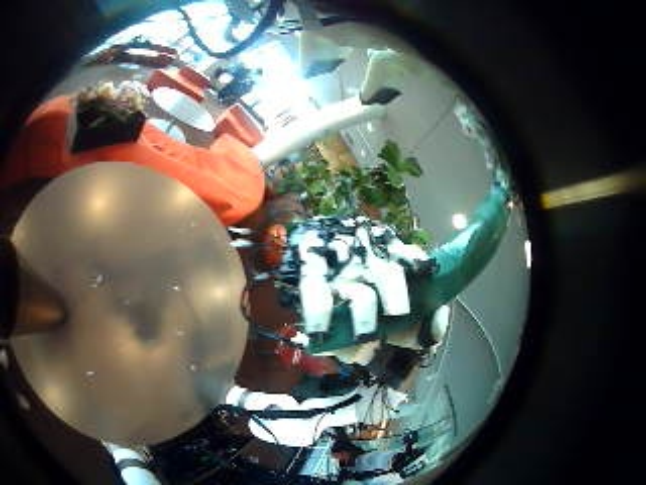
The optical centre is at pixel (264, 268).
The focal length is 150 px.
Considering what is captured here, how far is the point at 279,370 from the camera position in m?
1.915

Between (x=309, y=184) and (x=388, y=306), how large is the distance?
2407 mm

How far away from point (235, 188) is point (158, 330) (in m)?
1.550

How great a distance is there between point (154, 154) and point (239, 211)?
3.165 ft

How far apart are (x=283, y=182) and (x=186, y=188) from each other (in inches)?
109.78

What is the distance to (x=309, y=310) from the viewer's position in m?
0.101

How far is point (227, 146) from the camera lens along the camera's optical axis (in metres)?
1.782

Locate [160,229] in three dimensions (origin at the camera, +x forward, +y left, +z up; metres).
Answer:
(0.425, 0.331, 0.130)

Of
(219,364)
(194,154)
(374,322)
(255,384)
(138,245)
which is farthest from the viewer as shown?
(255,384)

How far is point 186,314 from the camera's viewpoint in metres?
0.430

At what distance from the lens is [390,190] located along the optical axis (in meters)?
1.104

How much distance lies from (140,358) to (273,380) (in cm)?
200.8

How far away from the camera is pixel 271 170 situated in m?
3.855

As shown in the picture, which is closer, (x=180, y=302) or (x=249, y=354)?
(x=180, y=302)

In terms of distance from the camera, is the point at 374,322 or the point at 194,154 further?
the point at 194,154

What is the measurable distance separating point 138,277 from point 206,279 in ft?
0.769

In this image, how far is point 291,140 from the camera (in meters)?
2.228

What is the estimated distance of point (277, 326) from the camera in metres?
2.172

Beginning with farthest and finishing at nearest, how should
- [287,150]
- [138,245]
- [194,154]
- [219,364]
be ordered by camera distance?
[287,150] → [194,154] → [219,364] → [138,245]

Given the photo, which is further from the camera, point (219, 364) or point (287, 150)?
point (287, 150)

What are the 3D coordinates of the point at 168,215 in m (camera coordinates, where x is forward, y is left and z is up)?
(0.459, 0.328, 0.190)

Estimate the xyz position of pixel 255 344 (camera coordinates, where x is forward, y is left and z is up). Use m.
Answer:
(1.697, 0.082, -0.906)

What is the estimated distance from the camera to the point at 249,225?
2.248 metres
